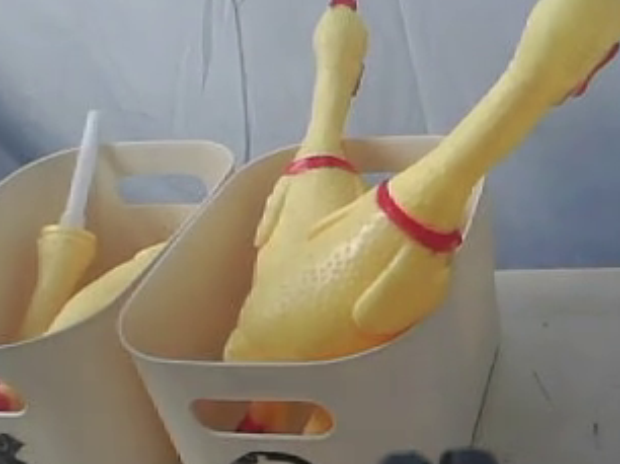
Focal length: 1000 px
**Question:** Along the viewing direction, how far away is pixel (278, 444)?
**Answer:** It's about 52.0 cm away.

**Question:** dist pixel (126, 438) to pixel (278, 444)?
**Answer:** Best guess: 12.5 cm.

**Question:** Using depth, how far is pixel (209, 112) from pixel (221, 187)?
**Answer:** Approximately 30.6 cm.

